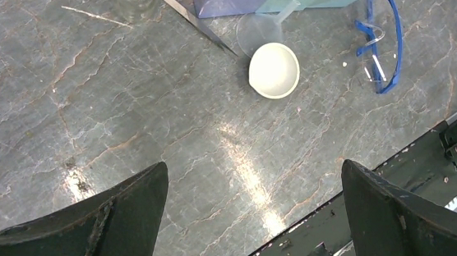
Please estimate the fingertips' distance from the thin metal spatula @ (202, 28).
A. 48.6 centimetres B. 26.9 centimetres C. 87.8 centimetres
-> B
